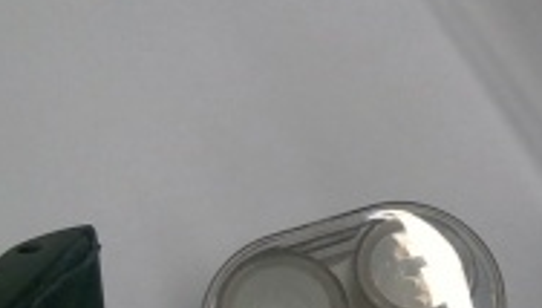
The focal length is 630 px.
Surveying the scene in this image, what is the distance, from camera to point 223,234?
0.150 metres

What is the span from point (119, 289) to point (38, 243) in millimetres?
57

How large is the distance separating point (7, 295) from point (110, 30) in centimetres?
12.4

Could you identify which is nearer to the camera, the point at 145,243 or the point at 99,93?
the point at 145,243

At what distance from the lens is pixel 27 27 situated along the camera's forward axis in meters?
0.185

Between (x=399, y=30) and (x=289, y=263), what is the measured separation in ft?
0.302

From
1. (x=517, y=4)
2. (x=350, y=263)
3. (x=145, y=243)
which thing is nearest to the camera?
(x=350, y=263)

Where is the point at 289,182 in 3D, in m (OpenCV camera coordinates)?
(0.005, 0.007, 0.158)

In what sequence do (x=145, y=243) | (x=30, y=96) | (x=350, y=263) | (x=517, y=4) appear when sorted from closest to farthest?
(x=350, y=263) → (x=145, y=243) → (x=30, y=96) → (x=517, y=4)

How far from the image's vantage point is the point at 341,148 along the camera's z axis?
165mm

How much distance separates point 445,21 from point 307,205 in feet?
0.255

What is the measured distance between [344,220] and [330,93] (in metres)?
0.051

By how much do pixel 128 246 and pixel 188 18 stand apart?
2.91 inches

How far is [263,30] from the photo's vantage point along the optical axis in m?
0.187

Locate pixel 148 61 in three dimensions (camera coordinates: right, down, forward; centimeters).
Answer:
(-3.3, -2.5, 18.0)

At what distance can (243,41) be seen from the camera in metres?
0.184

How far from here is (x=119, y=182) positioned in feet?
0.518

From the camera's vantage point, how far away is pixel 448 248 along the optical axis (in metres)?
0.130

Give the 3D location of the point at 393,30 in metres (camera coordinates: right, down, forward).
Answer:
(0.037, -0.037, 0.188)

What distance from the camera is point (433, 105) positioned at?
173 mm

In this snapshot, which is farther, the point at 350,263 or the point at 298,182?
the point at 298,182

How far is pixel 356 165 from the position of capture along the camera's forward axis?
162mm
